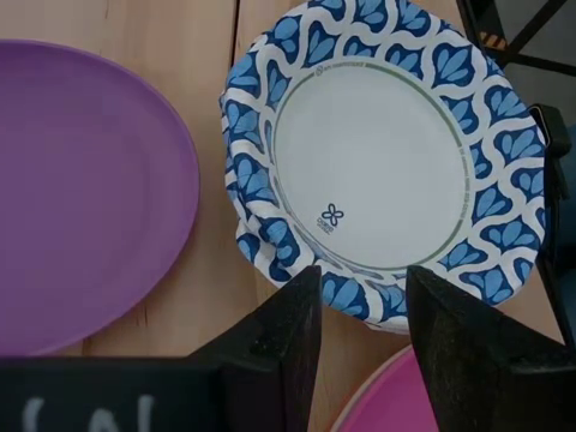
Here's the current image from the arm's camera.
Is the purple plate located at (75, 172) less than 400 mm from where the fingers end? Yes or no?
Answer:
yes
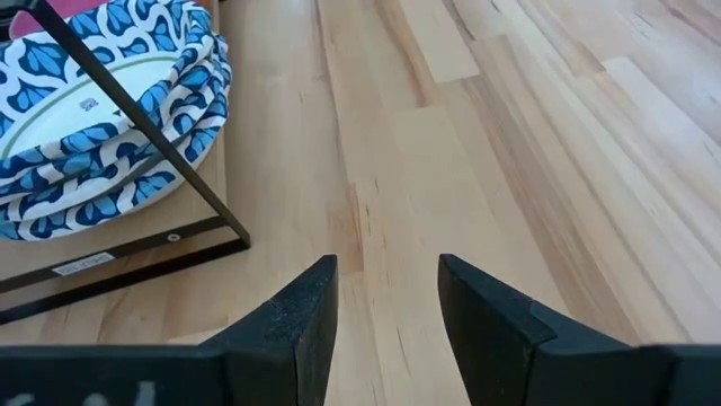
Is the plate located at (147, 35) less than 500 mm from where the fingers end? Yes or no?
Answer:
yes
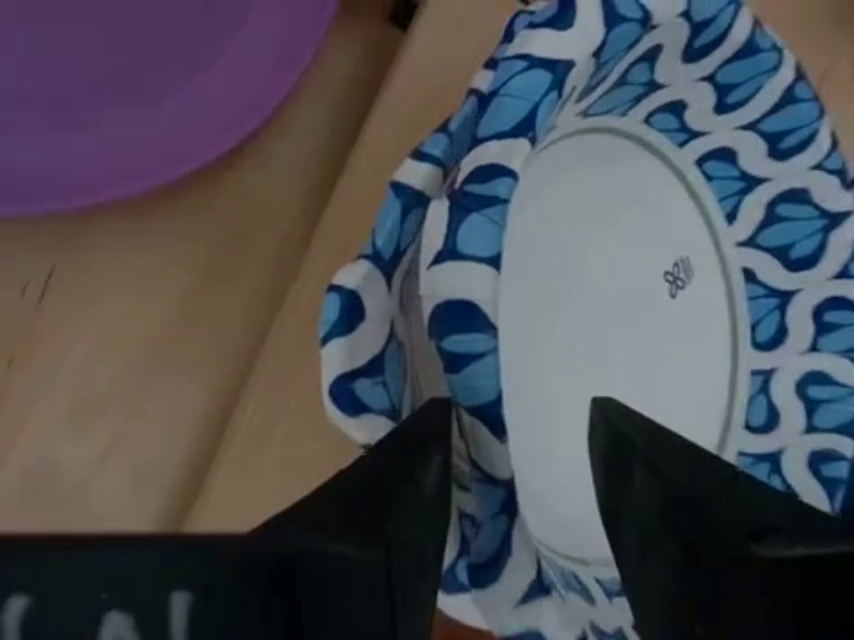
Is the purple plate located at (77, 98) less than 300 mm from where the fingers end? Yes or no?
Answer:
yes
